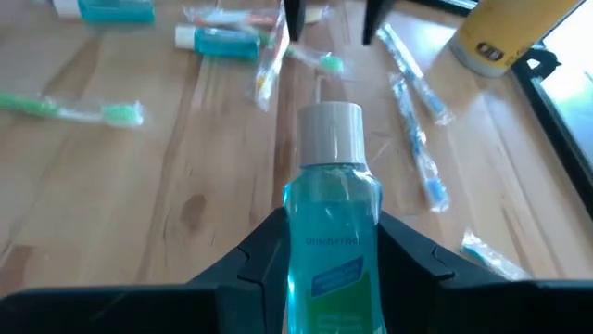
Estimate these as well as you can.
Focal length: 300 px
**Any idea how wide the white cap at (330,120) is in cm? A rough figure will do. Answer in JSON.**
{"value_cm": 2}

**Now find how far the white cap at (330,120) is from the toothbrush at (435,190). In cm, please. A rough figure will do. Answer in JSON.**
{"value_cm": 26}

